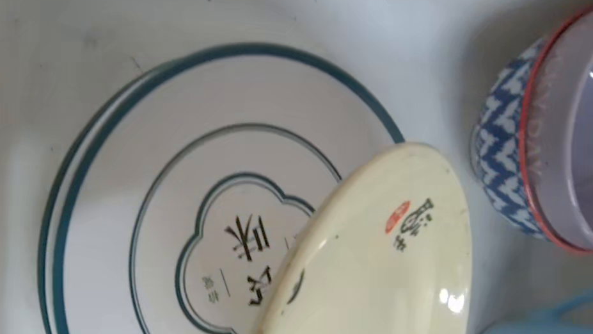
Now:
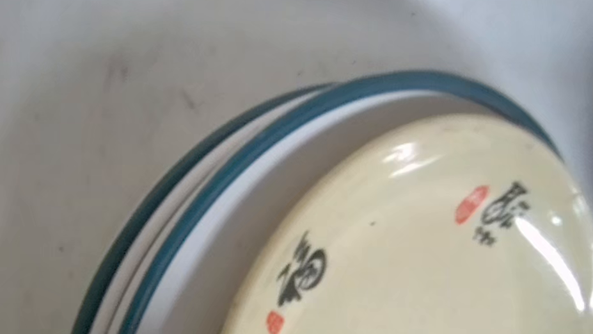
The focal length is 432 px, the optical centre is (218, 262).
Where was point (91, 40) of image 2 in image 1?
[75, 22]
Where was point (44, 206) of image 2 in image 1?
[42, 120]
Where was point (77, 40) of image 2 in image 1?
[67, 22]
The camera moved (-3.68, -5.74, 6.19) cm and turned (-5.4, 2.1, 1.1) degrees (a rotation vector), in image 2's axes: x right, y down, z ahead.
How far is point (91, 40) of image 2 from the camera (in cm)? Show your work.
Match in image 1: (75, 22)
Lens distortion: small, but non-square pixels can throw off triangulation
Depth ≈ 10.8 cm
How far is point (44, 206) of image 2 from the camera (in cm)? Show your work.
Match in image 1: (42, 120)
Lens distortion: small, but non-square pixels can throw off triangulation
Depth ≈ 11.1 cm
